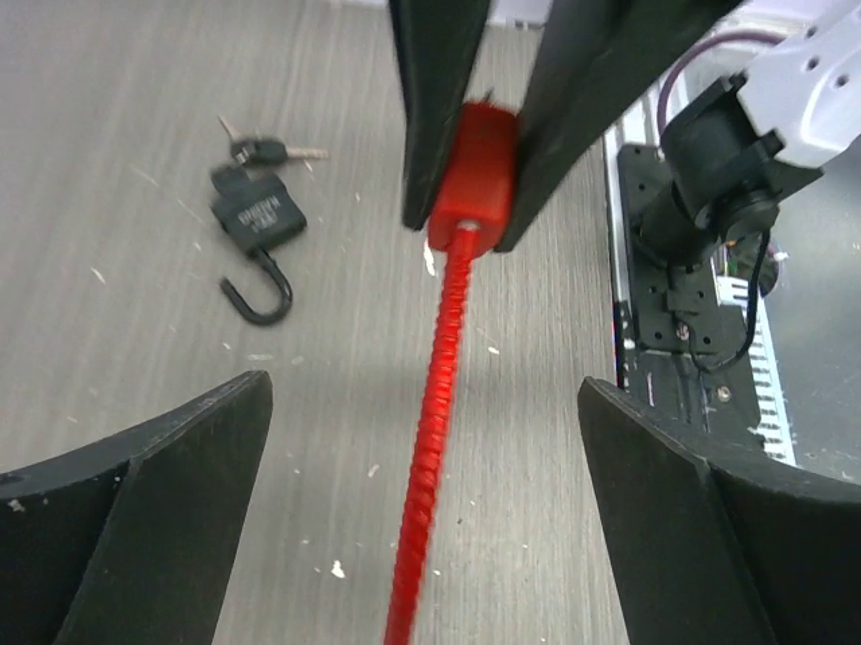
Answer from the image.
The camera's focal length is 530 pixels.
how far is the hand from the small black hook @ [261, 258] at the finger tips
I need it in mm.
279 mm
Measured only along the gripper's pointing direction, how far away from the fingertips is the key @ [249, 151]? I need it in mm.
294 mm
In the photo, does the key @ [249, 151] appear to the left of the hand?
yep
